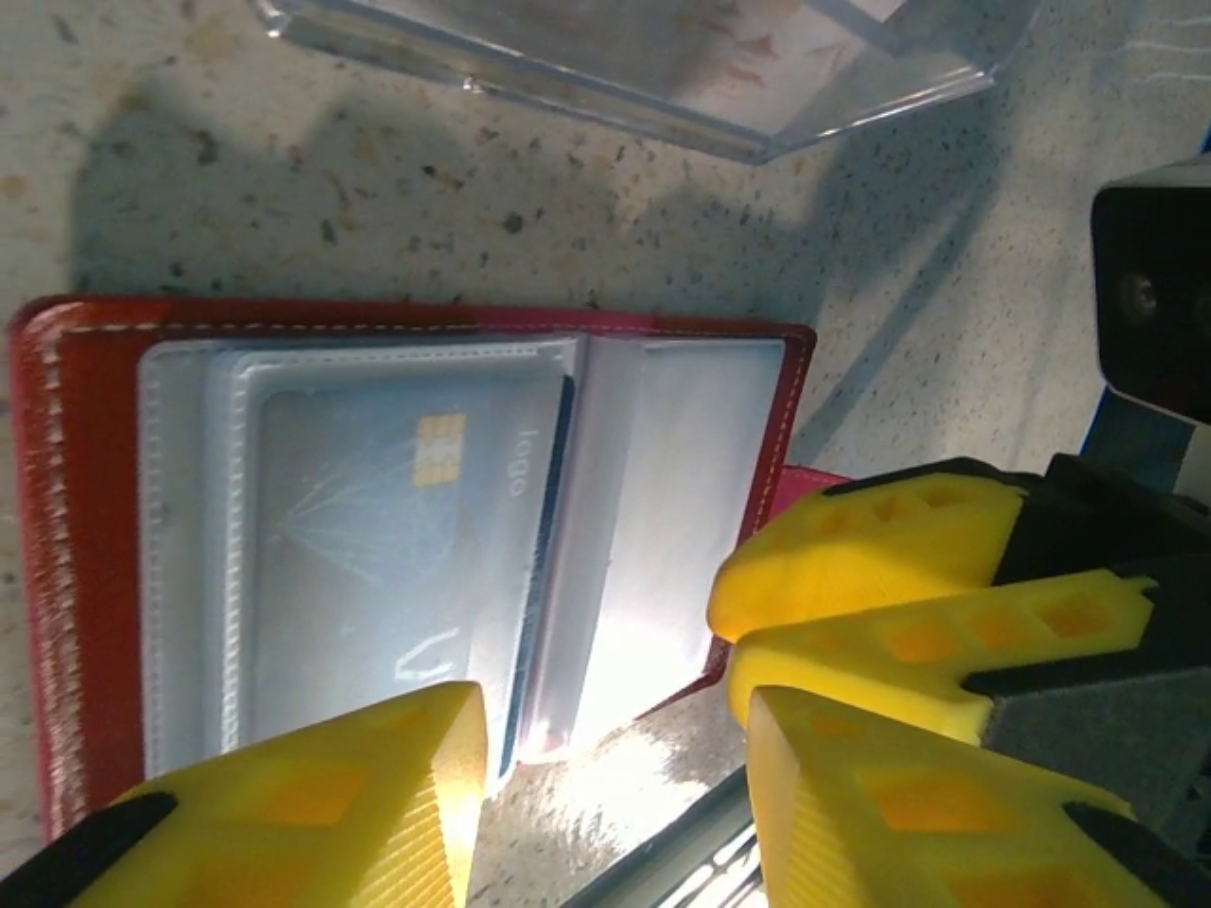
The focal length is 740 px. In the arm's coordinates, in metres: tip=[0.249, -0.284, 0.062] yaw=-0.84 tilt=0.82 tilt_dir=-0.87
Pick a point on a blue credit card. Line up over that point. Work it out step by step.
Blue credit card: at (388, 549)
Where the gripper would land: (440, 590)
Gap right in the picture ≈ -0.007 m
Gap up in the picture ≈ 0.012 m
Picture right, in the arm's axes = (cos(yaw), sin(yaw)) = (cos(-0.84), sin(-0.84)) = (0.667, -0.745)
Picture up, in the arm's axes = (-sin(yaw), cos(yaw)) = (0.745, 0.667)
Move = gap right · picture right + gap up · picture up = -0.007 · (0.667, -0.745) + 0.012 · (0.745, 0.667) = (0.004, 0.013) m
New position = tip + move = (0.249, -0.284) + (0.004, 0.013) = (0.253, -0.271) m
Length of the move = √(0.004² + 0.013²) = 0.014 m
Already lined up (within 0.02 m)? 0.014 < 0.02, so yes
